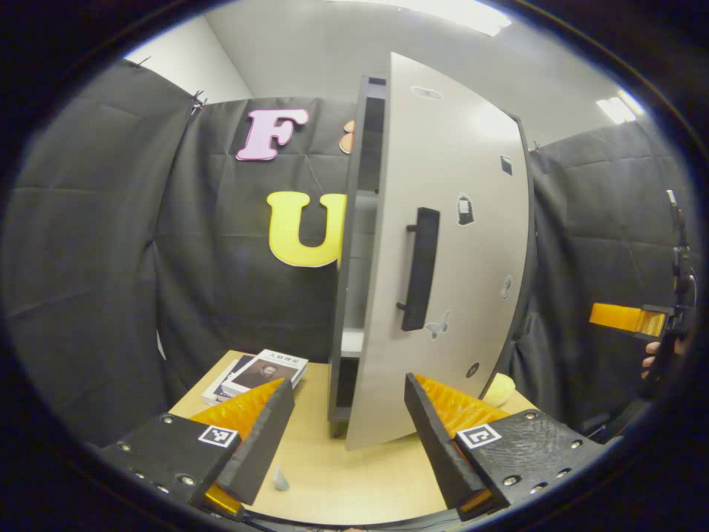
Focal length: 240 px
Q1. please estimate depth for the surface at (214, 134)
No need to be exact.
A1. It's about 78 cm away.

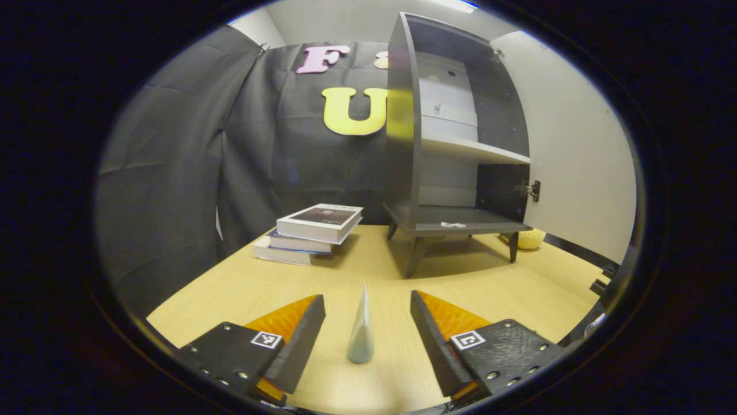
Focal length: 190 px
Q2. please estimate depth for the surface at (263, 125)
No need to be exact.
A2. It's about 68 cm away.

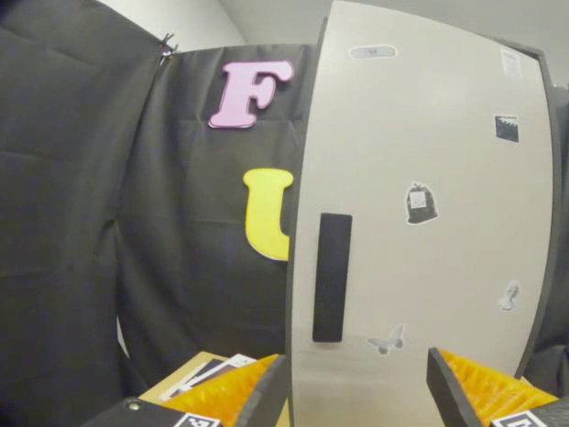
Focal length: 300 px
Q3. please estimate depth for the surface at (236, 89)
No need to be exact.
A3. It's about 103 cm away.

